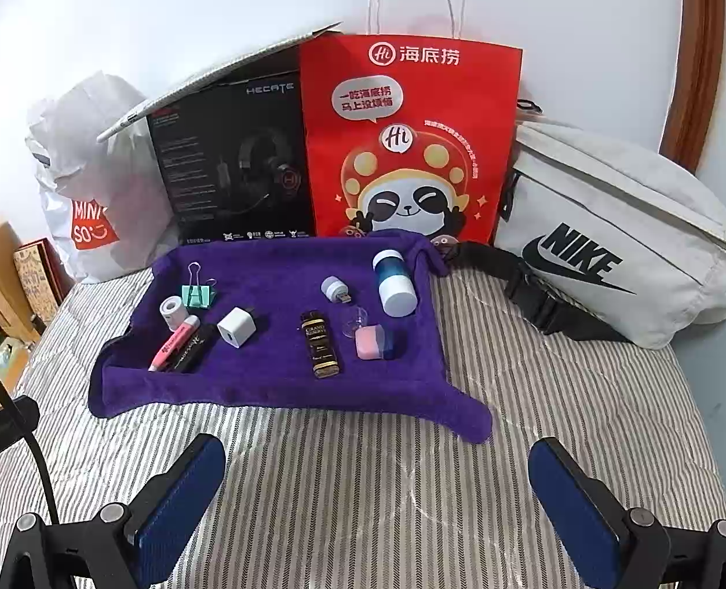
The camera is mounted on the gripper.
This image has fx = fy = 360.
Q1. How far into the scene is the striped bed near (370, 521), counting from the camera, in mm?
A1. It's about 223 millimeters away.

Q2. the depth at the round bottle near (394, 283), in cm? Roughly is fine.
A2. About 36 centimeters from the camera.

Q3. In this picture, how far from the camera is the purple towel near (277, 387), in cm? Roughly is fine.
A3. Looks like 28 centimeters.

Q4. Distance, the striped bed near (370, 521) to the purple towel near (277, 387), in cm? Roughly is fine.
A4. Close to 13 centimeters.

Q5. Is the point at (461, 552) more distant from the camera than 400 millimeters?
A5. No.

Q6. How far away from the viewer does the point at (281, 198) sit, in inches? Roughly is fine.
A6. The camera is 17 inches from the point at (281, 198).

